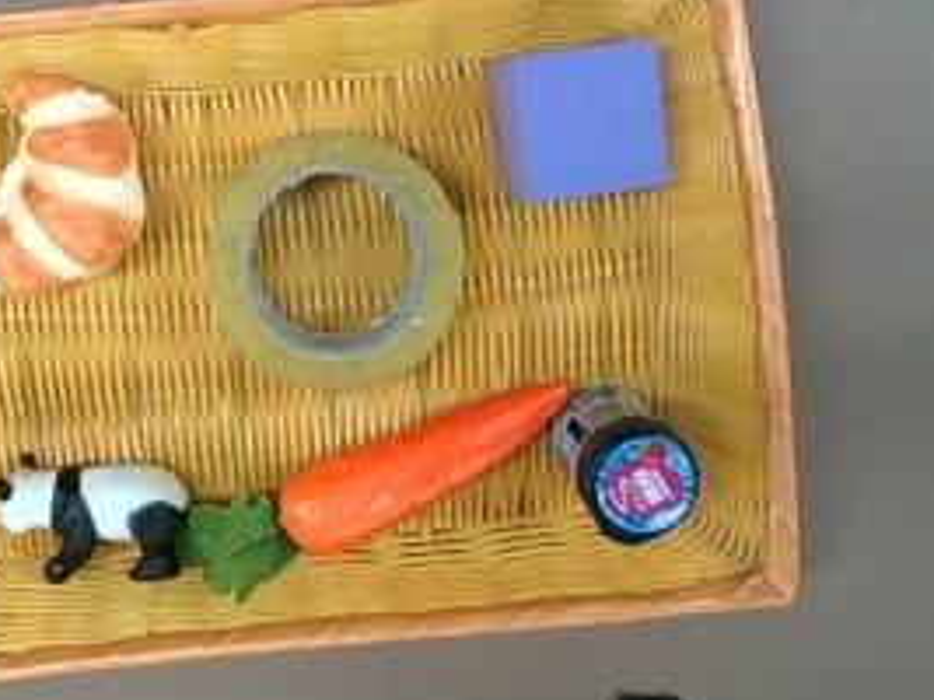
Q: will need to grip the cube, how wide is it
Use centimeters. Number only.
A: 6.9
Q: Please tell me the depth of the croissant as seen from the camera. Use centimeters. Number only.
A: 57.7
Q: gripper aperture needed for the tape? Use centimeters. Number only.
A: 10.9
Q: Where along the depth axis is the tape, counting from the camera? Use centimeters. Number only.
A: 58.4
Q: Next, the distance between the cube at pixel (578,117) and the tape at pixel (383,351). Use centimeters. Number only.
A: 12.9
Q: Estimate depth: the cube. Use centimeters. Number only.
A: 56.0
